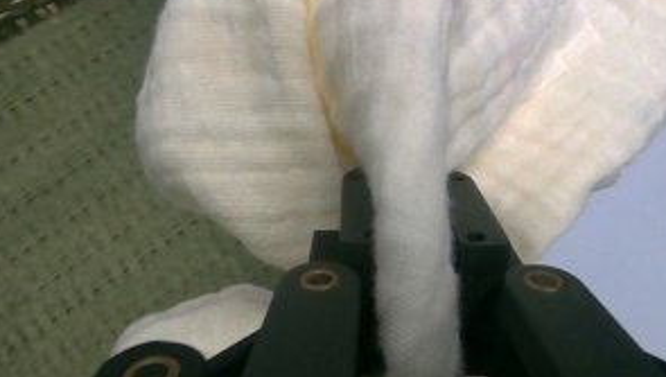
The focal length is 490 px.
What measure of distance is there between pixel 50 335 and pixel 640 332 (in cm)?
38.0

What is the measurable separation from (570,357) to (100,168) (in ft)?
1.06

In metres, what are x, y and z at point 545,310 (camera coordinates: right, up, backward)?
(0.031, -0.018, -0.068)

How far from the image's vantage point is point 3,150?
326 mm

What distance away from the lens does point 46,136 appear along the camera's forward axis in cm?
32.9

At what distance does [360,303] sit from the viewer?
2.85 inches

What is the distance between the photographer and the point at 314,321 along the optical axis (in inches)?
2.67

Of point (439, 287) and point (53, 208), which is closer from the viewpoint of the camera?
point (439, 287)

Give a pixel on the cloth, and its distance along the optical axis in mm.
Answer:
[412,118], 90 mm

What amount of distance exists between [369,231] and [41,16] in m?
0.35

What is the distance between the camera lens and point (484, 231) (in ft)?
0.28

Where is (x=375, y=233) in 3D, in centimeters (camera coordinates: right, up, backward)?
(0.8, -0.8, -8.6)

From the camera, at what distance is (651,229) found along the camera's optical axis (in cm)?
33.0

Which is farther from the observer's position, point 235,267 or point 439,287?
point 235,267

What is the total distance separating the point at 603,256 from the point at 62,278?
35.4cm

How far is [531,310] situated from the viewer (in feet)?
0.22

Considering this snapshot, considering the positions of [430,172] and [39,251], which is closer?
[430,172]

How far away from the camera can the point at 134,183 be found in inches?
12.74
